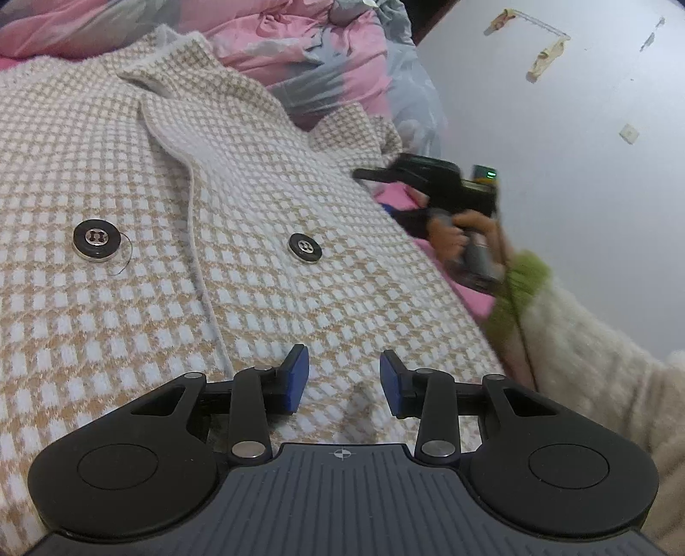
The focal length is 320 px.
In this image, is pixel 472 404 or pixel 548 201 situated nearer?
pixel 472 404

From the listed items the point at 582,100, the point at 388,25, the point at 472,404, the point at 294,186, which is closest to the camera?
the point at 472,404

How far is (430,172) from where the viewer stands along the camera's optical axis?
0.344 metres

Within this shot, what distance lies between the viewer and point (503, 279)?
0.314 metres

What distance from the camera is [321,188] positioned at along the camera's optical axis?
33.3cm

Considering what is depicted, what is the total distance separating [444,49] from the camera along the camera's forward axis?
1585 millimetres

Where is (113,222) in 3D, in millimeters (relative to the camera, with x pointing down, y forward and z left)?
(-33, 143, 129)

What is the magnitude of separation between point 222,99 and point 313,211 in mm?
227

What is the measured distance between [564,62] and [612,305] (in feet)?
4.115

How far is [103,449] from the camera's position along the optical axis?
4.9 cm

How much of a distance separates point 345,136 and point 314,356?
375 millimetres

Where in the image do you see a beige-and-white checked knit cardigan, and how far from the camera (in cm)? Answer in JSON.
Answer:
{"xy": [141, 201], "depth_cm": 16.7}

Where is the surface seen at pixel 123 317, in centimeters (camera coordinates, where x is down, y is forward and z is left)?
(1.6, 11.5, 9.6)

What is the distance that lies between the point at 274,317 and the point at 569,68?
6.156ft

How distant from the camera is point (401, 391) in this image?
0.105m

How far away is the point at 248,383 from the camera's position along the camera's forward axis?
0.299ft

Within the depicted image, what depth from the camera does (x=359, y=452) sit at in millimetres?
64

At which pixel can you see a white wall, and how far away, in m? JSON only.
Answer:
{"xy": [578, 128], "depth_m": 1.102}

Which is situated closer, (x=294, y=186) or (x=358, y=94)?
(x=294, y=186)
